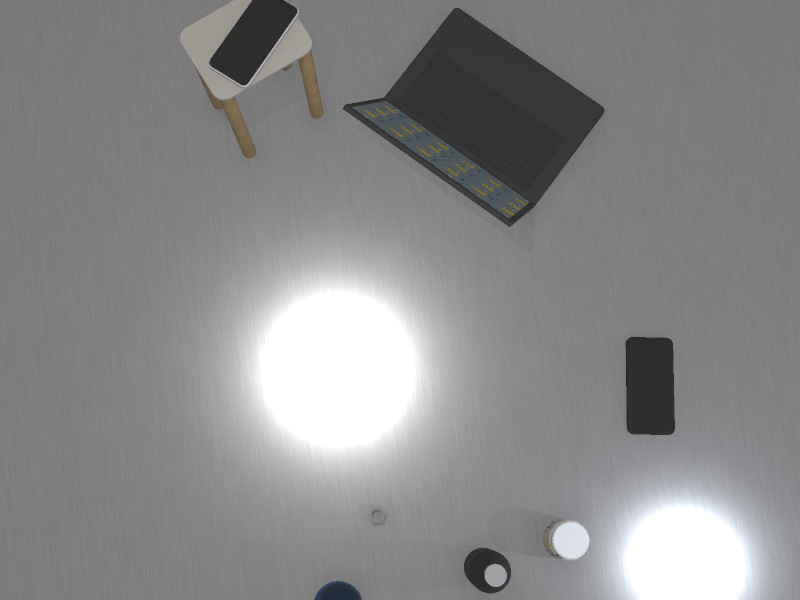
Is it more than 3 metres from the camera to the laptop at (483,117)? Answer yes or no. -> No
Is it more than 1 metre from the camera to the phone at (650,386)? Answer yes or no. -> Yes
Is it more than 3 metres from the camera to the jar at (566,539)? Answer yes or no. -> No
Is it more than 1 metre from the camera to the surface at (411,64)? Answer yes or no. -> Yes
